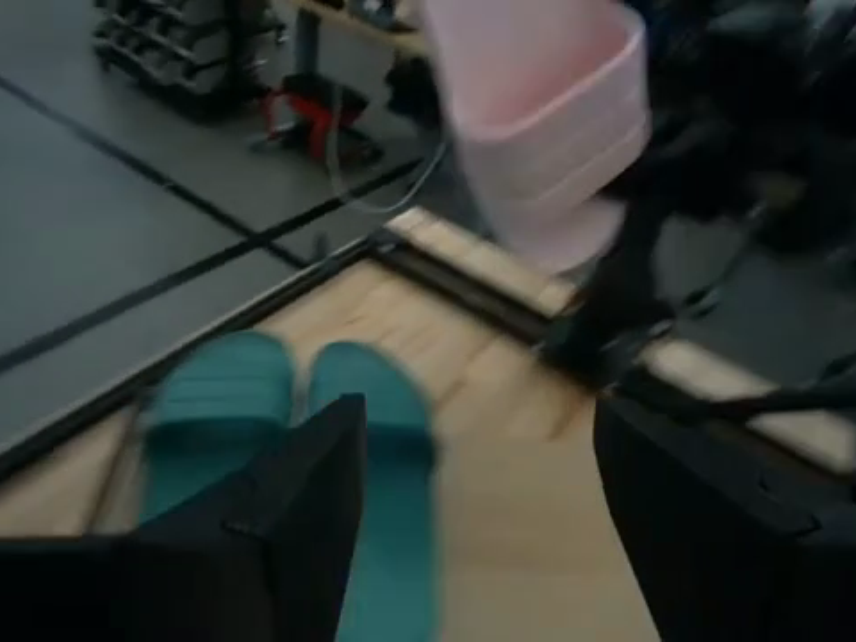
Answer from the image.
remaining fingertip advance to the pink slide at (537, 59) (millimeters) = 228
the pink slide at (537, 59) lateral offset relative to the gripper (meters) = right by 0.045
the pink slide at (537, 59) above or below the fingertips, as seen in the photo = above
